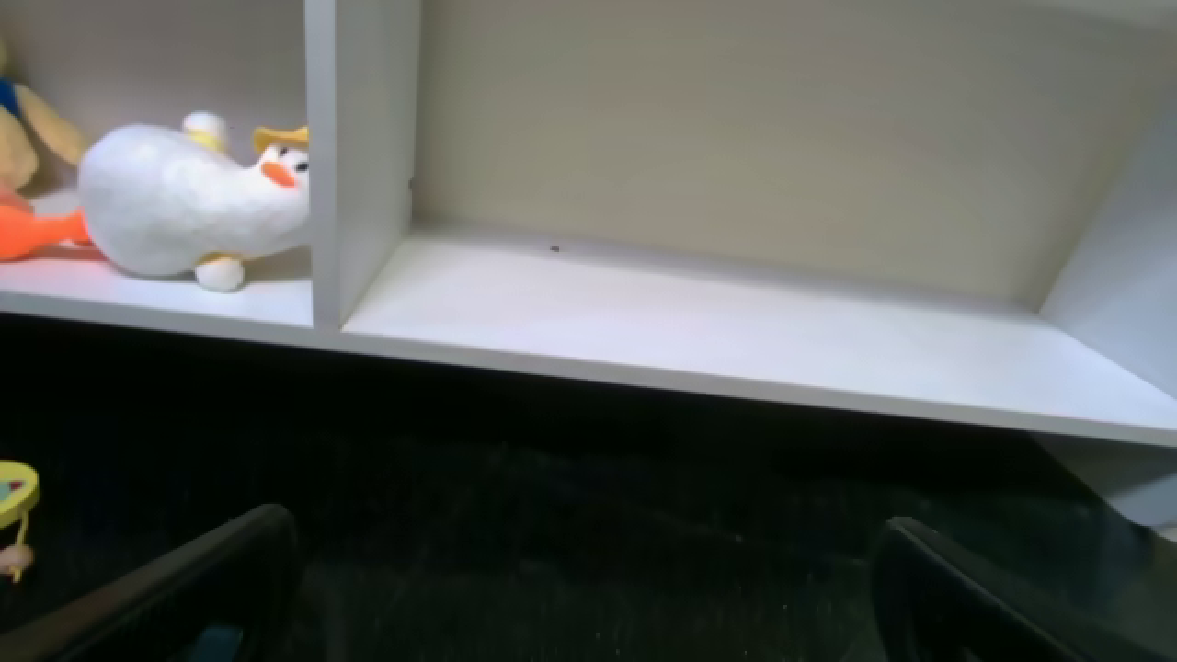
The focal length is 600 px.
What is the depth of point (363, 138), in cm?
30.6
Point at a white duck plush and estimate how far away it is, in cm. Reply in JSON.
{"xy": [190, 212], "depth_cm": 29.3}
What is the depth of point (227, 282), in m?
0.31
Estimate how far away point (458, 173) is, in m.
0.47
